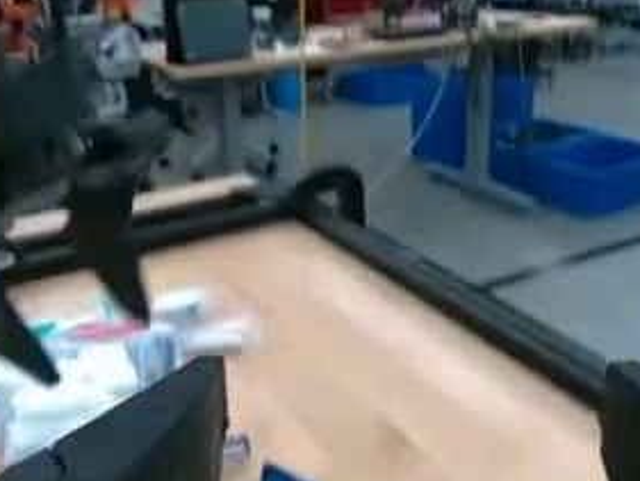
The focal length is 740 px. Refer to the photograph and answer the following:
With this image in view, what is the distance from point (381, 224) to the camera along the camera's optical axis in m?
3.047

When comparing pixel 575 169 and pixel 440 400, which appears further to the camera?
pixel 575 169

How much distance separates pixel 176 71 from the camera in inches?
87.61

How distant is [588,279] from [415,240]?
2.238 feet

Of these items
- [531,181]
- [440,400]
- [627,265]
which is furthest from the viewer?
[531,181]

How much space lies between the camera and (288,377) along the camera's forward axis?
508mm

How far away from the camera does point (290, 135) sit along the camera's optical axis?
391.8 centimetres

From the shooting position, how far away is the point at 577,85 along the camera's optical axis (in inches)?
197.42

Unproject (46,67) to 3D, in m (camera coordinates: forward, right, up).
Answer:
(0.301, -0.110, 0.070)

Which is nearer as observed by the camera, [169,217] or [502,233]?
[169,217]

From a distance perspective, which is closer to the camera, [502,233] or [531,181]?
[502,233]

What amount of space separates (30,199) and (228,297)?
30.7cm

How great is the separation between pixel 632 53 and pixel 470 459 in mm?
5766

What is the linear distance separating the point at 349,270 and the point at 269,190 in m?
0.178

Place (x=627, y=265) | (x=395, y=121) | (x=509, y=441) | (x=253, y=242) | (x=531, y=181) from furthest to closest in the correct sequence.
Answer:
(x=395, y=121) > (x=531, y=181) > (x=627, y=265) > (x=253, y=242) > (x=509, y=441)

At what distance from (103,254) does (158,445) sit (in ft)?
1.016

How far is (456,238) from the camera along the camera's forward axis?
2.872 metres

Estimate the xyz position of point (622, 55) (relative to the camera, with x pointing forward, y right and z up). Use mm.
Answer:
(5578, 2317, 1408)

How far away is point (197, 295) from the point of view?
23.66 inches

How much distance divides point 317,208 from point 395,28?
87.14 inches

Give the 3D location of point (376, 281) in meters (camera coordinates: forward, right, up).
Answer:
(0.637, 0.050, -0.036)

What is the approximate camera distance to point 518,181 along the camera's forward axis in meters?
3.216

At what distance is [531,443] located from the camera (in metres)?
0.429
